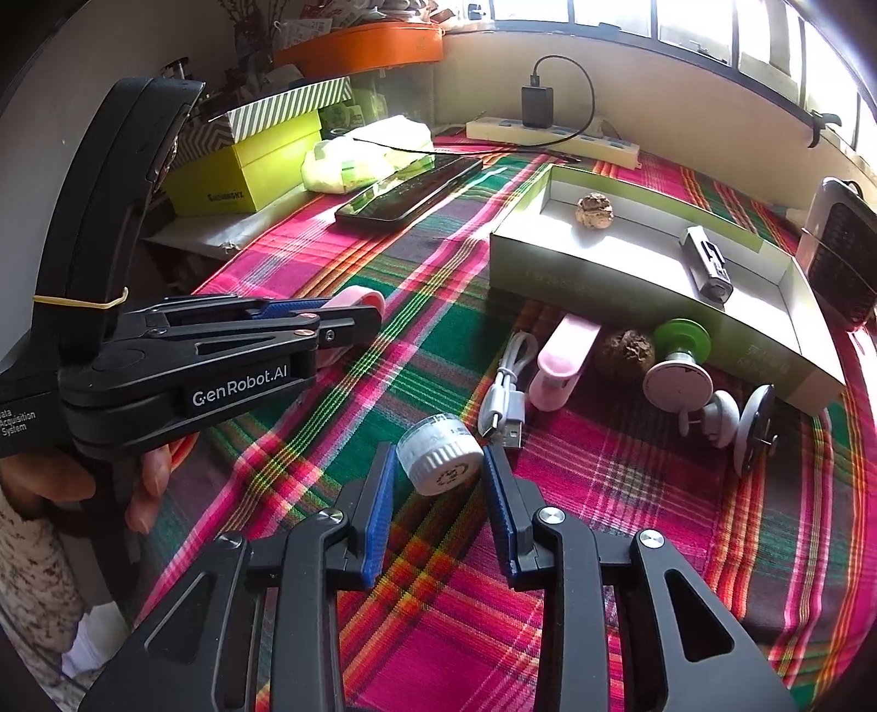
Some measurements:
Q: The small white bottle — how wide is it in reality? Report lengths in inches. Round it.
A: About 1 inch, judging by the image.
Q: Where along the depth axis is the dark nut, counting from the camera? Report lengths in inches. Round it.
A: About 5 inches from the camera.
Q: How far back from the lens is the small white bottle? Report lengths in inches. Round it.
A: Looks like 4 inches.
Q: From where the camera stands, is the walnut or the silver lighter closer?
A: The silver lighter, by the look of it.
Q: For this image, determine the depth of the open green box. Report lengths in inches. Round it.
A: I'd estimate 6 inches.
